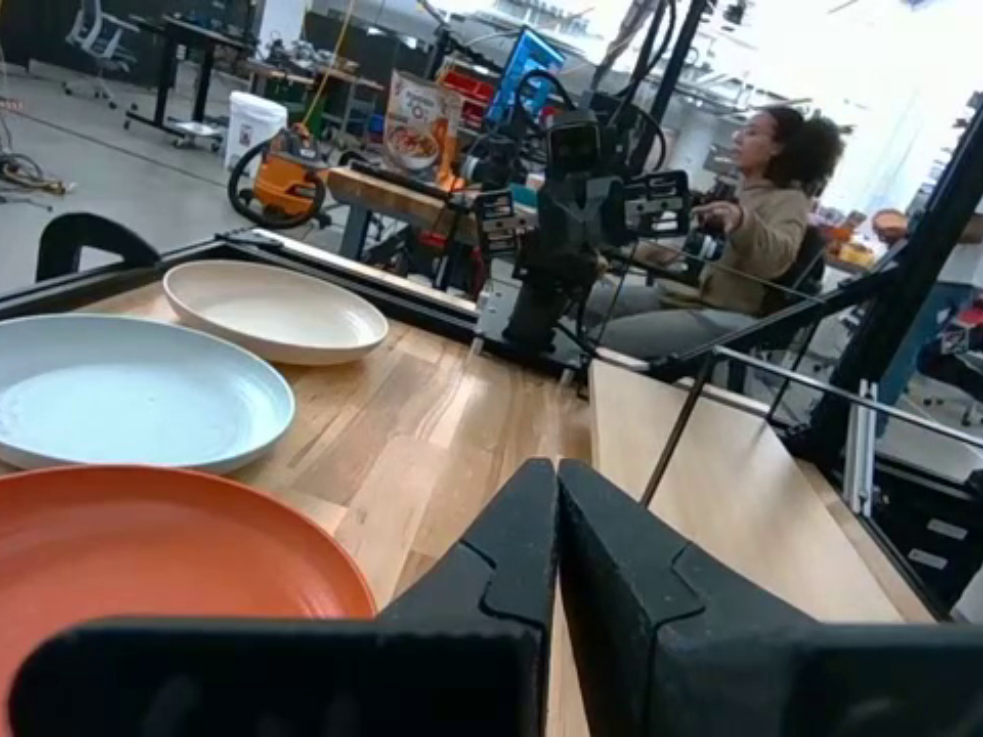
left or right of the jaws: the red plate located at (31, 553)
Left, as far as I can tell.

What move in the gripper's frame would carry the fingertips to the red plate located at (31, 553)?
You'd move 21.8 cm to the left, 11.8 cm down and 14.7 cm forward.

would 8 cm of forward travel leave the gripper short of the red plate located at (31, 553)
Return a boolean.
True

